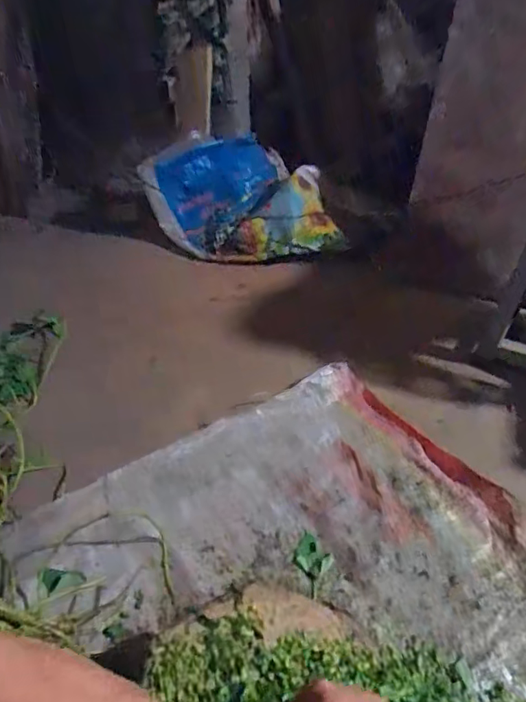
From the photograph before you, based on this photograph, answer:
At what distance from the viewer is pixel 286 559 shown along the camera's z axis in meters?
0.829

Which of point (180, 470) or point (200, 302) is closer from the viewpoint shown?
point (180, 470)

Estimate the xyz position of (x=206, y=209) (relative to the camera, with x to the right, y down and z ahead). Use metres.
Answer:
(-0.176, -0.437, 1.591)

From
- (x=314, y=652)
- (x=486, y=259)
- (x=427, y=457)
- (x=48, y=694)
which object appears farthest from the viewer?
(x=486, y=259)

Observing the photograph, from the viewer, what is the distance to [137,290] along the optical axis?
142.7 centimetres

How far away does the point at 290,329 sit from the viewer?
1447 mm

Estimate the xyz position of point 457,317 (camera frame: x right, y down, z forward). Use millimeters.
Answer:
(483, -83, 1275)

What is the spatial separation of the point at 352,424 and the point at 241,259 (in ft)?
2.151

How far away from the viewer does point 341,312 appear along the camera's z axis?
1.428 meters

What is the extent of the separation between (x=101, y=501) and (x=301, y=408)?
437 mm

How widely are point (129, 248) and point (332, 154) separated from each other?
63.2 cm

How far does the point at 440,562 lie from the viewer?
830 millimetres

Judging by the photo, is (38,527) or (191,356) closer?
(38,527)

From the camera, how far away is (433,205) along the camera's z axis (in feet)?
4.302

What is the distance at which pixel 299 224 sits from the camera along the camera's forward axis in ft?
4.967

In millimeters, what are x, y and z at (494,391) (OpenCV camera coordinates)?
(506, 89, 1121)

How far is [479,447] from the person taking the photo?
3.489 ft

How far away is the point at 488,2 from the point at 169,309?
96.9cm

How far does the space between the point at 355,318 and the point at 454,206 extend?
37.5 centimetres

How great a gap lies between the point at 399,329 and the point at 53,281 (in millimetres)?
928

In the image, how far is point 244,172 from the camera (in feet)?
5.004

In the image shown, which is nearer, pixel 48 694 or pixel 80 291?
pixel 48 694

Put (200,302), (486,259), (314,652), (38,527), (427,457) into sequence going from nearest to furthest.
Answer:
(314,652) → (38,527) → (427,457) → (486,259) → (200,302)
